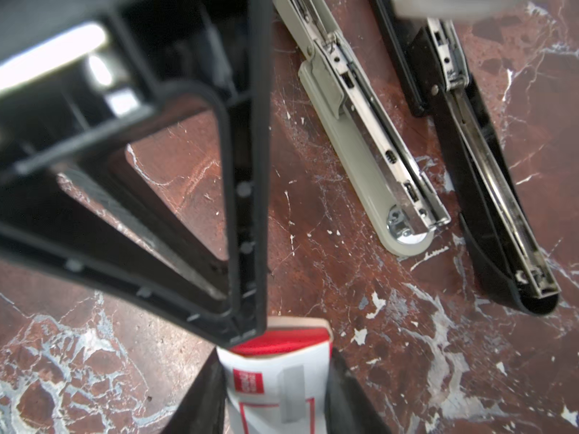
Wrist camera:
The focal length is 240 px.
The surface at [523, 383] lies at a distance from the surface at [493, 394] of about 2 cm.
Seen from the camera, the surface at [523, 383] lies at a depth of 17 cm.
Looking through the camera, the surface at [559, 275] is about 19 cm away.
Compared with the surface at [460, 60], the surface at [492, 22] is farther from the lens by 4 cm.
From the lens, the surface at [493, 394] is about 17 cm away.
Looking through the camera, the surface at [542, 315] is about 15 cm away.
